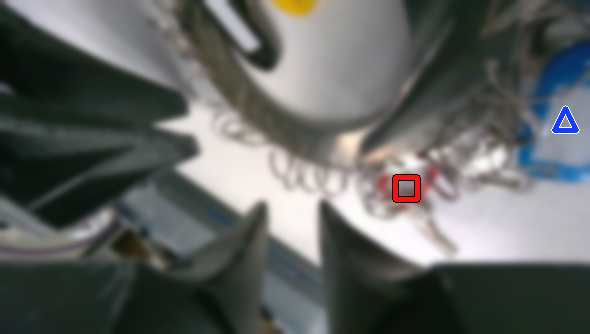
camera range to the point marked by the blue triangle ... 8.8 cm
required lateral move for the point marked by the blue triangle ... right
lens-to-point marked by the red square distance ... 14.6 cm
